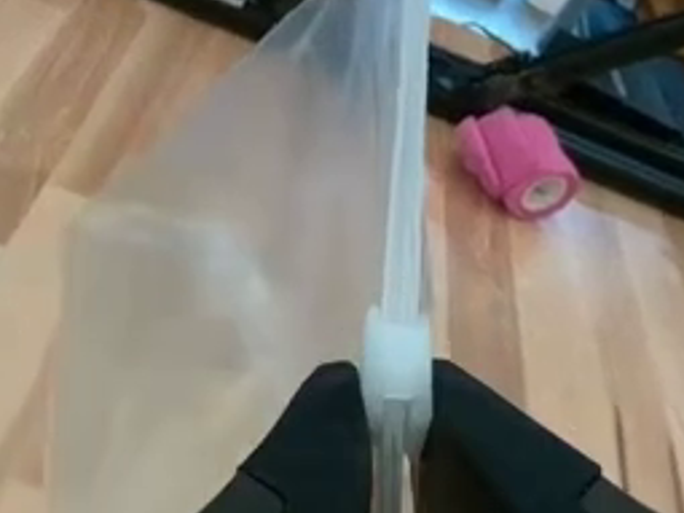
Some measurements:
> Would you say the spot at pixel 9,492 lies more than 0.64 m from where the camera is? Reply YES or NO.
NO
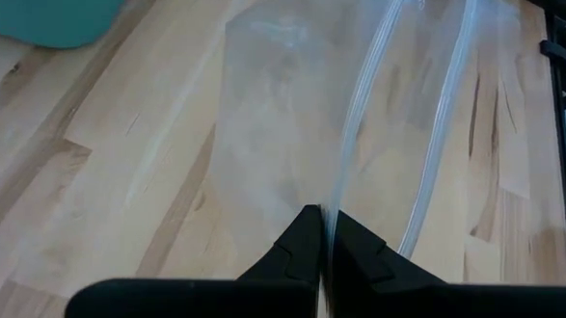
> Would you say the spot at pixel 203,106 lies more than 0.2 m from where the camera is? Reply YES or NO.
YES
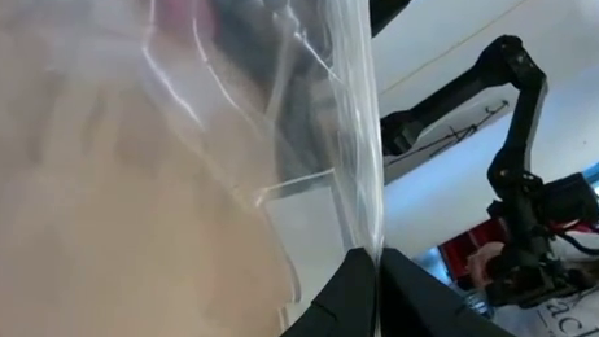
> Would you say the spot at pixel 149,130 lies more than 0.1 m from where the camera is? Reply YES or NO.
YES
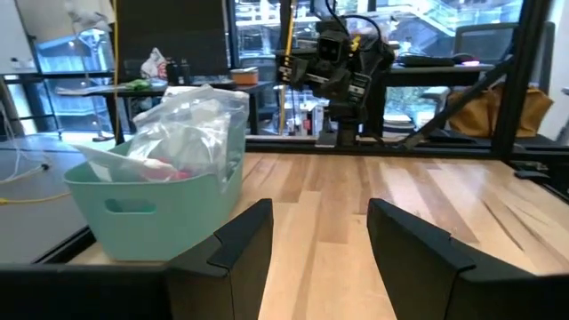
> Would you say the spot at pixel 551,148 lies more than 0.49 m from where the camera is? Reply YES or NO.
YES
